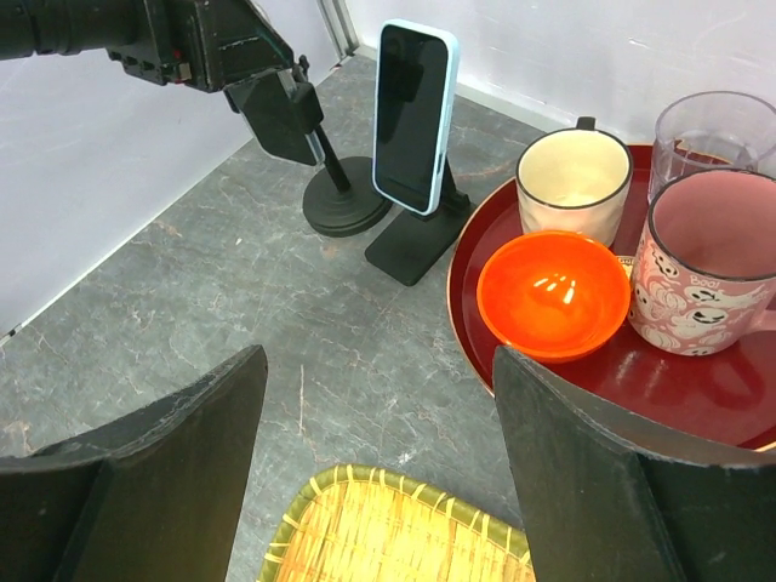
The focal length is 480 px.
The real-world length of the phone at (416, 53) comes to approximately 15.0 cm.
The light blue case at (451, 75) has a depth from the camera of 34.5 cm.
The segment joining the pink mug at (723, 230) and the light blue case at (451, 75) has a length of 21.2 cm.
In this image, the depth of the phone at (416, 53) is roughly 35.6 cm.
